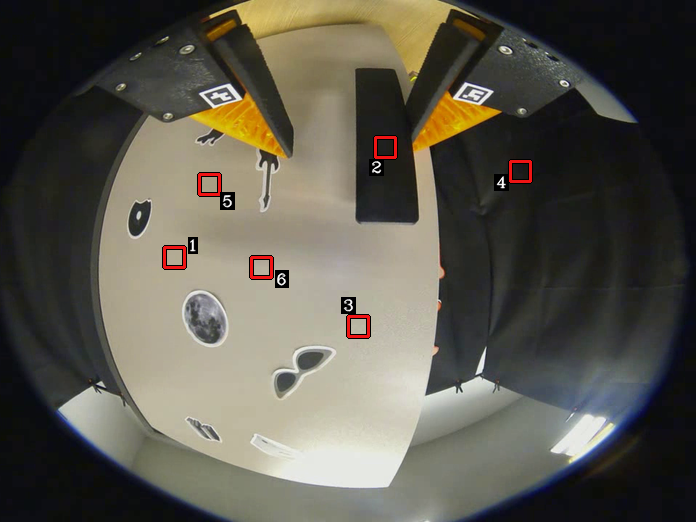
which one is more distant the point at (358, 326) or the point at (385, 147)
the point at (358, 326)
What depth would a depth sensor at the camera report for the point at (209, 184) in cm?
13.5 cm
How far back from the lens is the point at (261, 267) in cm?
13.9 cm
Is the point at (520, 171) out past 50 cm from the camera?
yes
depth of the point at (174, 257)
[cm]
13.5 cm
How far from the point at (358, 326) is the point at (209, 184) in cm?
14.6 cm
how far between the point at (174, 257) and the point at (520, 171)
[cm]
124.0 cm
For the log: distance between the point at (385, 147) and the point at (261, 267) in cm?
10.7 cm
